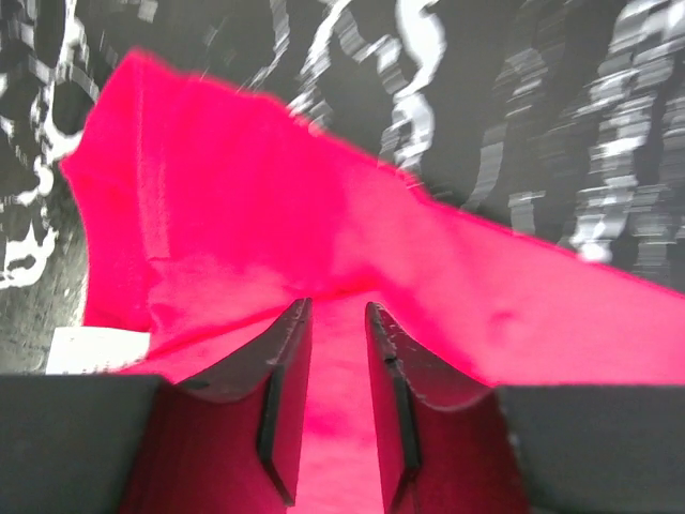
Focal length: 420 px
The side of the image the white label must move toward to reach the cloth at column 227, row 213 is the right.
For the cloth at column 227, row 213 versus the white label in the camera frame, the vertical direction is up.
